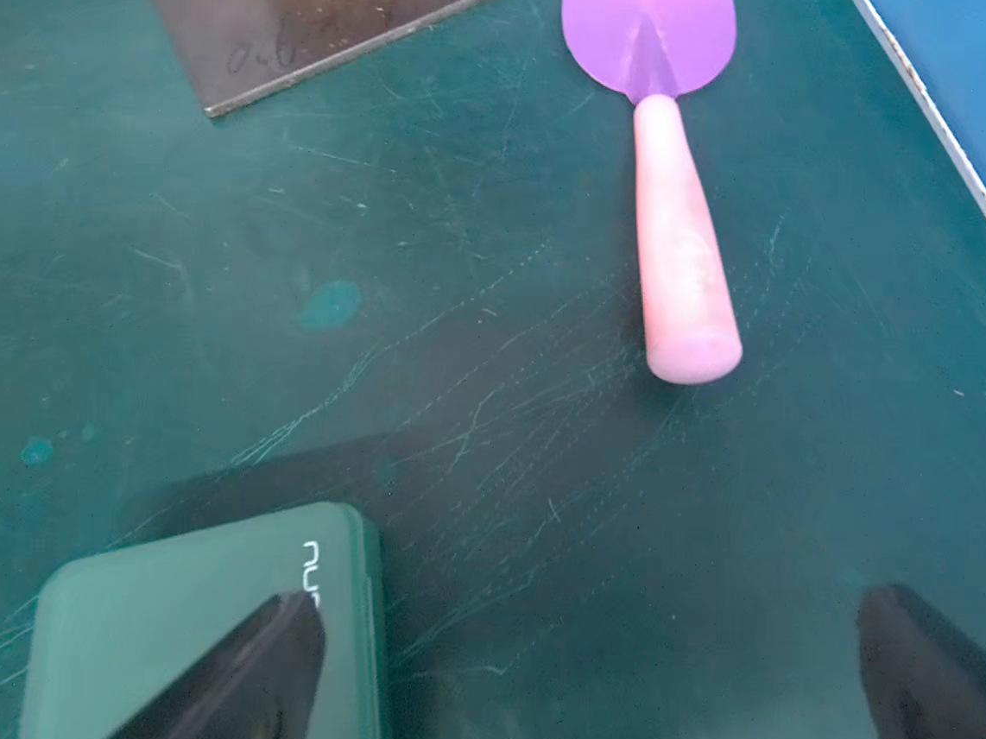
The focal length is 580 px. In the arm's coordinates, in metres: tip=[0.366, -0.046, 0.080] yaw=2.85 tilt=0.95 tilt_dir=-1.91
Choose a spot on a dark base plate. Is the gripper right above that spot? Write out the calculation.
Dark base plate: at (263, 22)
Going straight down, the gripper lands at: (562, 635)
Gap right in the image ≈ -0.127 m
Gap up in the image ≈ 0.203 m
Image right, in the arm's axes = (cos(yaw), sin(yaw)) = (cos(2.85), sin(2.85)) = (-0.958, 0.287)
Image up, in the arm's axes = (-sin(yaw), cos(yaw)) = (-0.287, -0.958)
Move = gap right * image right + gap up * image up = -0.127 * (-0.958, 0.287) + 0.203 * (-0.287, -0.958) = (0.063, -0.231) m
Goal = tip + move = (0.366, -0.046) + (0.063, -0.231) = (0.429, -0.277) m
Distance to move = sqrt(0.063^2 + (-0.231)^2) = 0.239 m
Lined up (within 0.02 m)? 0.239 >= 0.02, so no
